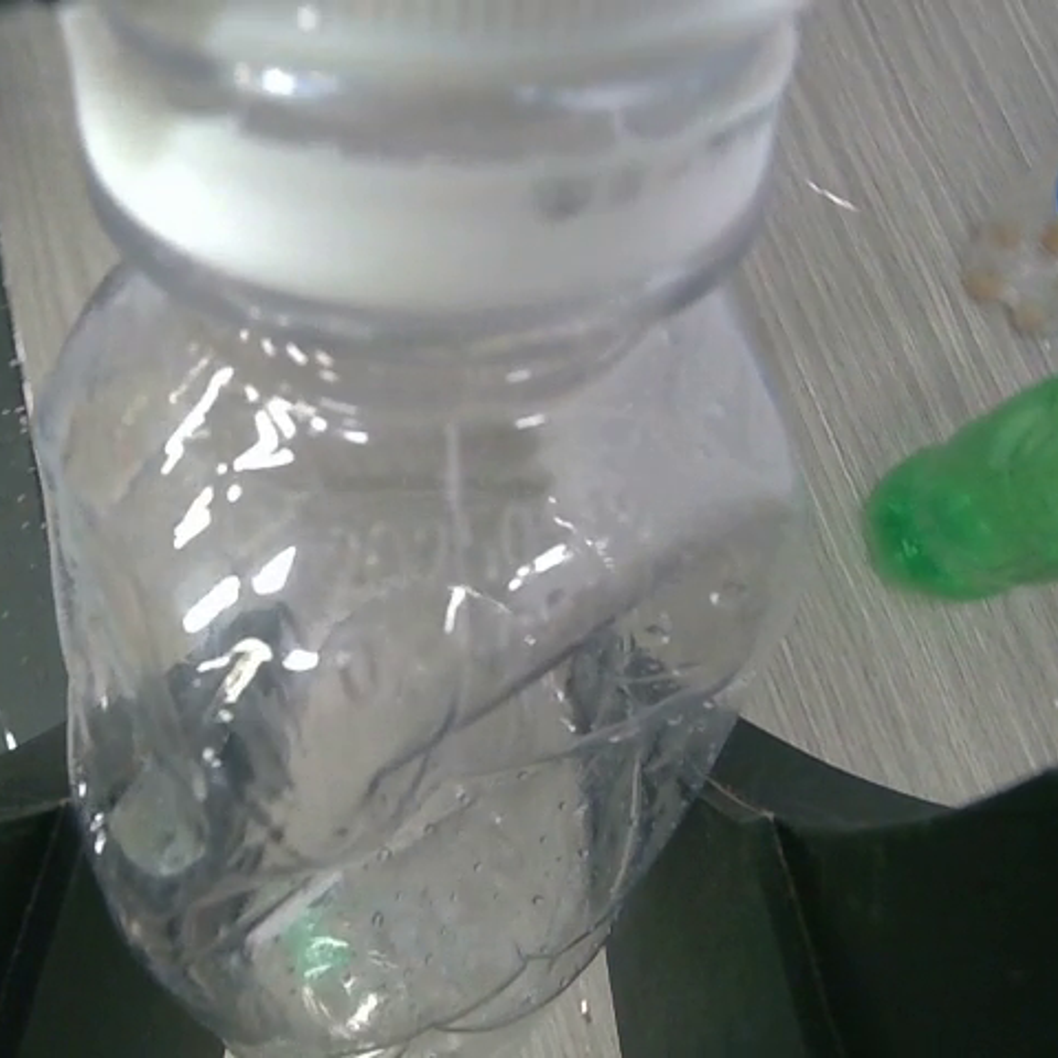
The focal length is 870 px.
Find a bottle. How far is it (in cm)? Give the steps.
Pixel: (422, 486)
Edge pixels: (51, 529), (796, 529)
Apparent size = 796 - 51 = 745 px
Actual size ≈ 31.9 cm
Depth = focal length · actual size / apparent size = 870 · 31.9 / 745 = 37.3 cm
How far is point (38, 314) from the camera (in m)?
0.389
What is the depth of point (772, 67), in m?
0.416
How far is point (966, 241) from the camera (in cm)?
38.1
